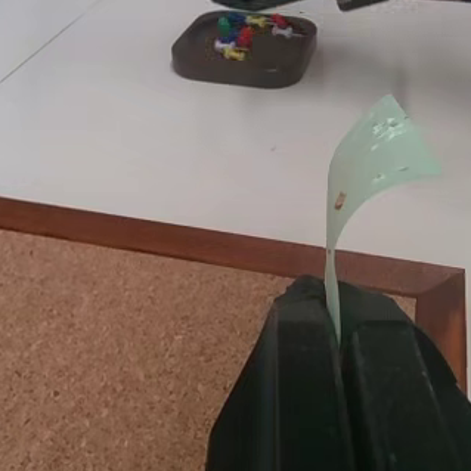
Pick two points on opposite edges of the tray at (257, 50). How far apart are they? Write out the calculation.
Real size ≈ 9.4 cm
Endpoints: (173, 44), (313, 54)
Size in pixels = √((313 − 173)² + (54 − 44)²) = 140 px
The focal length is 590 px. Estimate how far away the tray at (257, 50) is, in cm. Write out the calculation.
Depth = focal length × real size ÷ size in pixels = 590 × 9.4 ÷ 140 = 39.6 cm
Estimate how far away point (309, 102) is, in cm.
36.0
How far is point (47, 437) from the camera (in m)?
0.17
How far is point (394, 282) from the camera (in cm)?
22.7
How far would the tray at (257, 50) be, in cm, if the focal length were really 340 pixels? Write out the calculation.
Depth = focal length × real size ÷ size in pixels = 340 × 9.4 ÷ 140 = 22.8 cm
